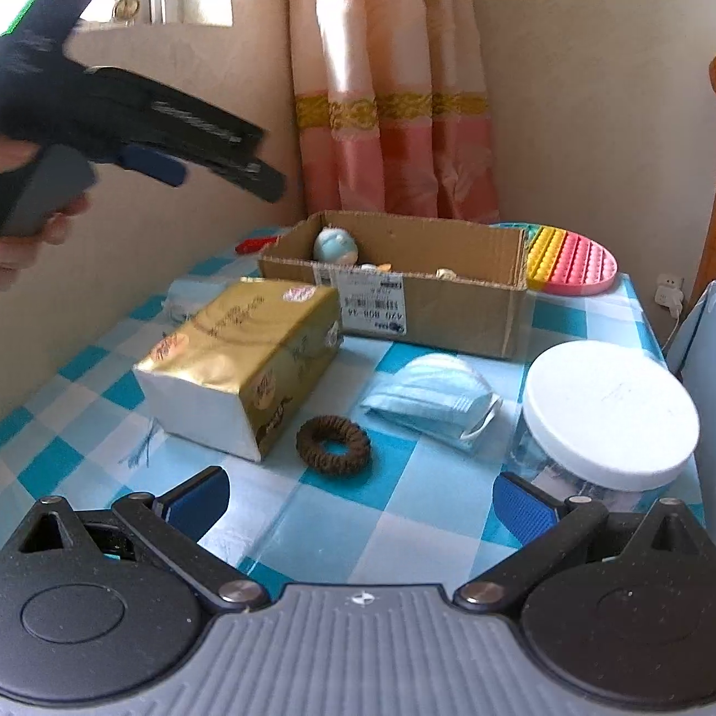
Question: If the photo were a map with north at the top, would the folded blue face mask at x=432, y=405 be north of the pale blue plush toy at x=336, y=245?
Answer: No.

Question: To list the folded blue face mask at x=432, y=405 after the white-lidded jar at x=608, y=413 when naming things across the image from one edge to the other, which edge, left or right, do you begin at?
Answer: Right.

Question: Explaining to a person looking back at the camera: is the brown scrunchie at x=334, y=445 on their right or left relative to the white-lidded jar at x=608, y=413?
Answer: Right.

